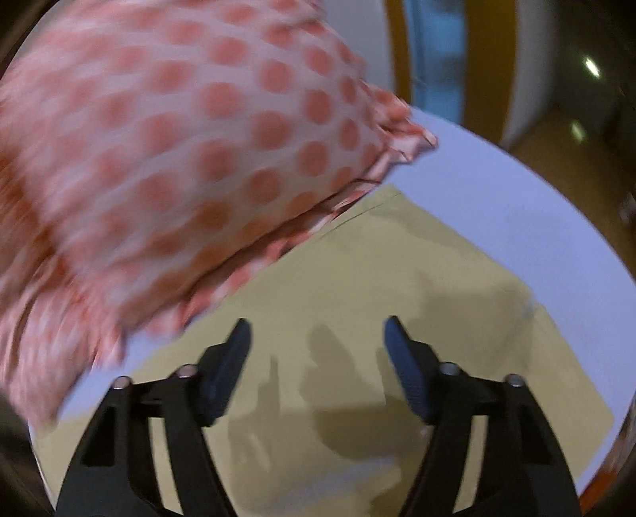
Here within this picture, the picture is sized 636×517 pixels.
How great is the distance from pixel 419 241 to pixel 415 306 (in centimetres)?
6.5

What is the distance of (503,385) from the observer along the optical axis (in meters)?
0.062

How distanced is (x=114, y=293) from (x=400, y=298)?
250mm

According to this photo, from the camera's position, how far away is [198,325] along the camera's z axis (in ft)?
0.693

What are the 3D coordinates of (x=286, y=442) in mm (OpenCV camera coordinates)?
(-24, 136, 144)

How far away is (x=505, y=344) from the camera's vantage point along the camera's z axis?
14.4cm

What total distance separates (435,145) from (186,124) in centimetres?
30.1

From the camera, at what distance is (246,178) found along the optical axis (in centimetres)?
17.4

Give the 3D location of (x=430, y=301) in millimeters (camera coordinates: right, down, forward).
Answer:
(91, 34, 182)

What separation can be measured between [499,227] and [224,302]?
0.940ft

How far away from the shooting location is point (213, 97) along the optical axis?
122mm

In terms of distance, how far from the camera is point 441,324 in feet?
0.554

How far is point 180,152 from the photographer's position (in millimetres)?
126

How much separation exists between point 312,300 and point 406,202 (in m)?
0.142

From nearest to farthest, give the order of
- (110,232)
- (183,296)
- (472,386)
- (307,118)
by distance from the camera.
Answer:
(472,386) < (110,232) < (307,118) < (183,296)

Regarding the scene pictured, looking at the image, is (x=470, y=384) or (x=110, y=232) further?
(x=110, y=232)

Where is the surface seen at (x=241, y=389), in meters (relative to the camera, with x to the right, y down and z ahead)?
(-0.062, 0.106, 0.173)

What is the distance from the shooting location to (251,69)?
0.418 feet

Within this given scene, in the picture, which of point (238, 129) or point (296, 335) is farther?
point (296, 335)

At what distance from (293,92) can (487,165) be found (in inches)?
10.32

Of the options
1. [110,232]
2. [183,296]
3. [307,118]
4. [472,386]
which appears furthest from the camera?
[183,296]

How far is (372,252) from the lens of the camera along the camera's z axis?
0.714 ft

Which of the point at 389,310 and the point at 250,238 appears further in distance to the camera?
the point at 250,238
